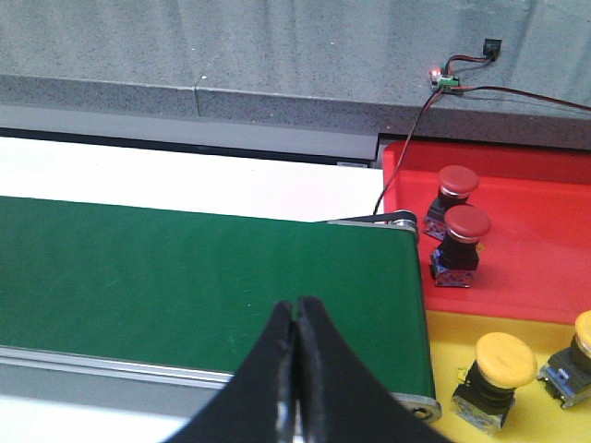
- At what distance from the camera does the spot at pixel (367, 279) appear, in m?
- About 0.353 meters.
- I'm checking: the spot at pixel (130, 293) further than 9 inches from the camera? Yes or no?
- yes
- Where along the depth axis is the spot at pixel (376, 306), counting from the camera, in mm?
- Around 334 millimeters.
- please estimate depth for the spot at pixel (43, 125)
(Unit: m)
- Roughly 0.615 meters from the viewpoint.
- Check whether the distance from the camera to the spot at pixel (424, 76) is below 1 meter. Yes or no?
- yes
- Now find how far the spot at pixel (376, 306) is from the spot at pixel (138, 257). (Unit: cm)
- It's about 19.1 centimeters.
